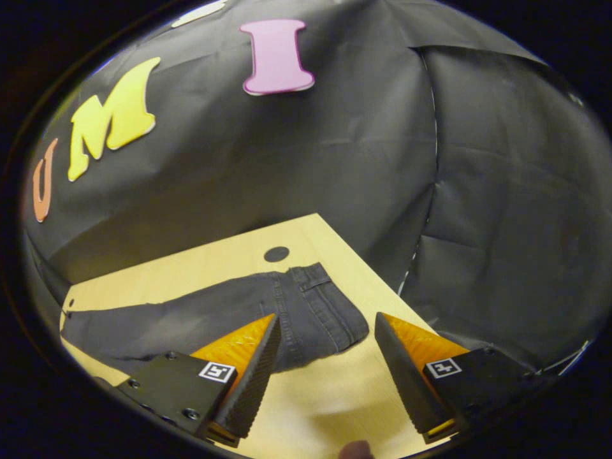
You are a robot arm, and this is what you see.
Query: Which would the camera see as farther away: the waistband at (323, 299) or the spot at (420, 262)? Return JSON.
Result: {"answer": "spot at (420, 262)"}
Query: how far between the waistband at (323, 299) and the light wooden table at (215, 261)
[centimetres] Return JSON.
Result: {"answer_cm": 27.3}
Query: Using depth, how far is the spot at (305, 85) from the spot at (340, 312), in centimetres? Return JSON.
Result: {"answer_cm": 49.3}
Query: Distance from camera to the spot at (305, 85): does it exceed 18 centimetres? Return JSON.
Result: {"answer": true}
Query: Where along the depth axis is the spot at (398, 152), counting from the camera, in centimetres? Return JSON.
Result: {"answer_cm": 48.7}
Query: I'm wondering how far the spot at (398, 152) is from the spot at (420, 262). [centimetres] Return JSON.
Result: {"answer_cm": 47.8}
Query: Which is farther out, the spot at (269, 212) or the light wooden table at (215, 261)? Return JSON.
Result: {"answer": "spot at (269, 212)"}
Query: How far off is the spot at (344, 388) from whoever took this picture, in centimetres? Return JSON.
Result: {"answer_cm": 14.2}
